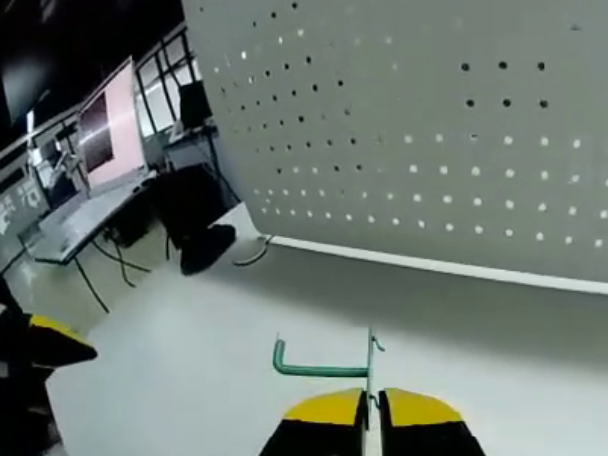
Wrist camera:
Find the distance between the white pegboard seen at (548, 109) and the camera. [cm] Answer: Depth: 15.0 centimetres.
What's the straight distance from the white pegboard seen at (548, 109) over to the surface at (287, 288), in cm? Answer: Just about 28.8 centimetres.
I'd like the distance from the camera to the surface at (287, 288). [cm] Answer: Its depth is about 33.5 centimetres.
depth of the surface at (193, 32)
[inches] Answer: Approximately 12.4 inches.
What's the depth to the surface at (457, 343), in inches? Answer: Close to 8.1 inches.
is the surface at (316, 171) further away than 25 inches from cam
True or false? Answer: false
